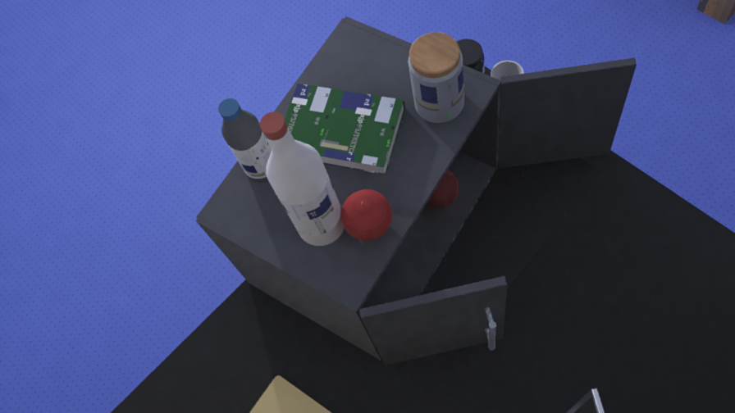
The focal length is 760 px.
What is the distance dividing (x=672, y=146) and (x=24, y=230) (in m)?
2.118

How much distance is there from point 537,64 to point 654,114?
0.408 meters

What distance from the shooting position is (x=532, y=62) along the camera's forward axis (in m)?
2.537

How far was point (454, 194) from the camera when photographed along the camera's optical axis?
142.8cm

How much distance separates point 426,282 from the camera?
1.412 metres

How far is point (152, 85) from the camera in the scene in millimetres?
2721

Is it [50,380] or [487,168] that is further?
[50,380]

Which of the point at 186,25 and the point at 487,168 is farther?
the point at 186,25

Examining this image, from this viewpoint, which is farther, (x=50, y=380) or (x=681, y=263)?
(x=50, y=380)

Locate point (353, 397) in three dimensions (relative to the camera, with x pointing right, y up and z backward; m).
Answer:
(-0.026, -0.341, -1.354)

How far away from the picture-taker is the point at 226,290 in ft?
7.692

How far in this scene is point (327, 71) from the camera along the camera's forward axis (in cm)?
129.1

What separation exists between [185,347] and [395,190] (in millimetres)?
552

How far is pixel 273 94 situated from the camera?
2.631 metres

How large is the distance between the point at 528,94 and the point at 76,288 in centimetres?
172.3

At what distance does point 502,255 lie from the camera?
4.677ft

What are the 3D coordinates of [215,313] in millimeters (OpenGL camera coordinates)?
(-293, -206, -1458)
